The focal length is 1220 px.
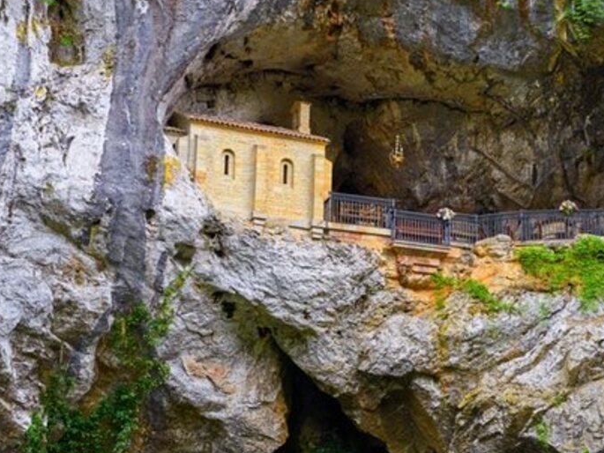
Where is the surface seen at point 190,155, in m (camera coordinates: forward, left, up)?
(27.70, 2.52, 1.60)

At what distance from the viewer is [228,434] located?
26495mm

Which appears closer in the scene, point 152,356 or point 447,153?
point 152,356

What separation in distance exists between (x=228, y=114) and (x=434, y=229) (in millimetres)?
5916

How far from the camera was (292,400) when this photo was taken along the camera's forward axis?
28.9 m

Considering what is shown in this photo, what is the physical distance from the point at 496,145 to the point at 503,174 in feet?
2.59

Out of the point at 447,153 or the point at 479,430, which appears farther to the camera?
the point at 447,153

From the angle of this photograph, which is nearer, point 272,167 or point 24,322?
point 24,322

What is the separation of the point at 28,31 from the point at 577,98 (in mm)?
13890

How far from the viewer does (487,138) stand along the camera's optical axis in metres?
31.8

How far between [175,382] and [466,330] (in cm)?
629

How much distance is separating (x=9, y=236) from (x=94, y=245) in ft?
5.77

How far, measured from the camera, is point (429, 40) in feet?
94.6

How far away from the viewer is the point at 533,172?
31834 millimetres

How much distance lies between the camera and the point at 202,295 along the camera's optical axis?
25989 millimetres

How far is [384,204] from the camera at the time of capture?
28594 millimetres

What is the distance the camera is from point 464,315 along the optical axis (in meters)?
26.5

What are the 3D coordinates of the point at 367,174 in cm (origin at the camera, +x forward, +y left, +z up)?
(3269, -175, 140)

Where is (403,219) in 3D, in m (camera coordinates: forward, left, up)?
(28.25, -2.35, 0.15)

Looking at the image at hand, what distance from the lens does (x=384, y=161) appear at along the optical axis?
32350 millimetres

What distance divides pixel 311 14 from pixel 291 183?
393cm
